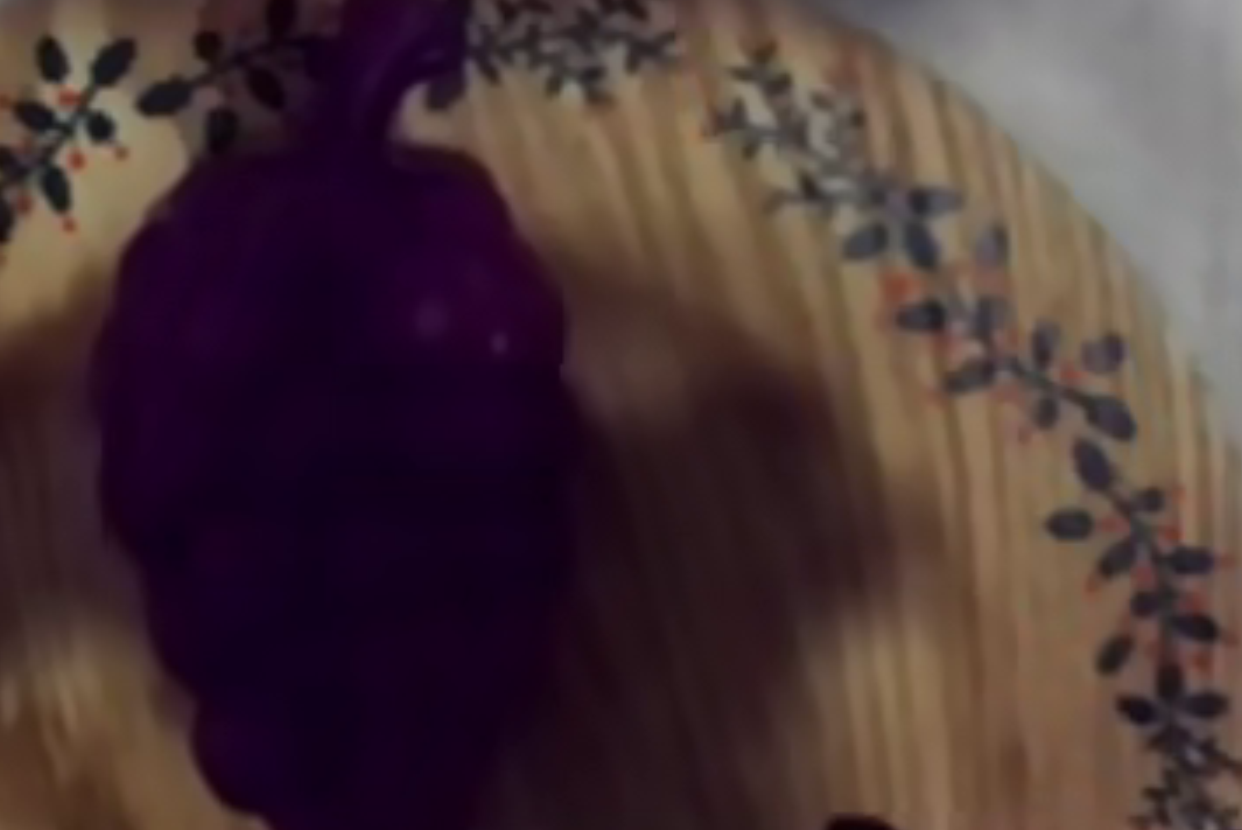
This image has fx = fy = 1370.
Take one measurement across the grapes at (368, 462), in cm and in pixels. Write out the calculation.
True span ~ 6.1 cm
Edges: (124, 546), (571, 393)
Span in pixels = sqrt((571 - 124)**2 + (546 - 393)**2) = 472 px
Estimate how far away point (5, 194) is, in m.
0.198
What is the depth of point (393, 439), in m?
0.160
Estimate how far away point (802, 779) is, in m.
0.212
